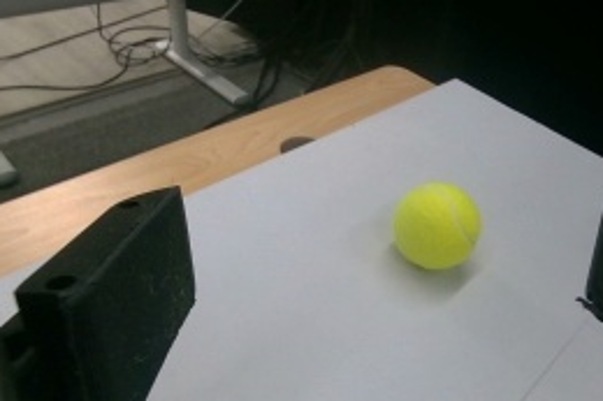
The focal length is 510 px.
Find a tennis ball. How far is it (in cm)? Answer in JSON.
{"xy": [437, 214], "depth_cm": 36.1}
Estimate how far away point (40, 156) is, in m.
1.474
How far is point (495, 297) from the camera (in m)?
0.391
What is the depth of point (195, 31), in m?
2.168
